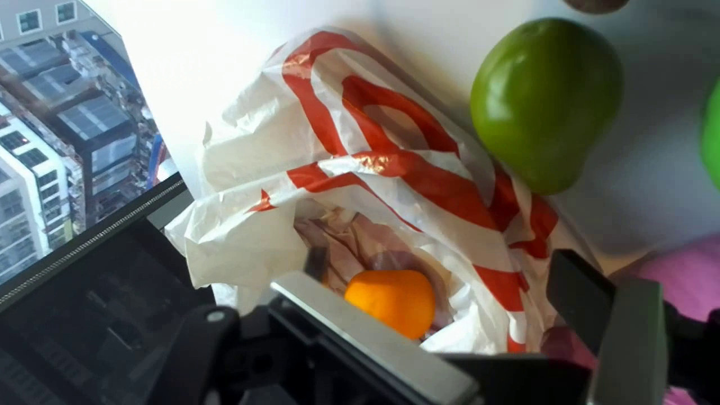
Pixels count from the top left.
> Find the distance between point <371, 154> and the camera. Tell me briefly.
It's roughly 24.9cm from the lens.
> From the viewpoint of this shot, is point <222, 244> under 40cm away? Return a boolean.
True
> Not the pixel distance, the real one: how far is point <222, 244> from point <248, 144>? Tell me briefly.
~7.7cm
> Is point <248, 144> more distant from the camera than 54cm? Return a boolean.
False
